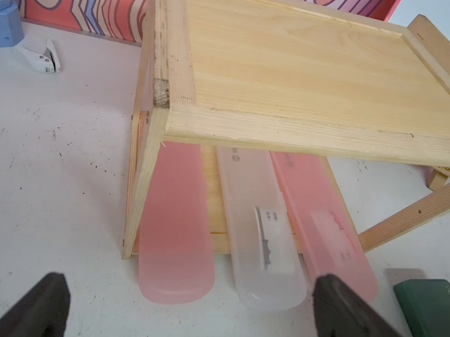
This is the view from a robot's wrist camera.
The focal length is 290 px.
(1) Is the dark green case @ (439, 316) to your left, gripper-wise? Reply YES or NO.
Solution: NO
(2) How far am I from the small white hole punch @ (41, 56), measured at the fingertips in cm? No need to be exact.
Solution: Around 42 centimetres
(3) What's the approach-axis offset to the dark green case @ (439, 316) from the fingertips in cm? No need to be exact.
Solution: Around 15 centimetres
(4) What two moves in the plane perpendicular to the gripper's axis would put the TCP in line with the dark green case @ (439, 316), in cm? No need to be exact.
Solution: Right by 29 centimetres and down by 25 centimetres
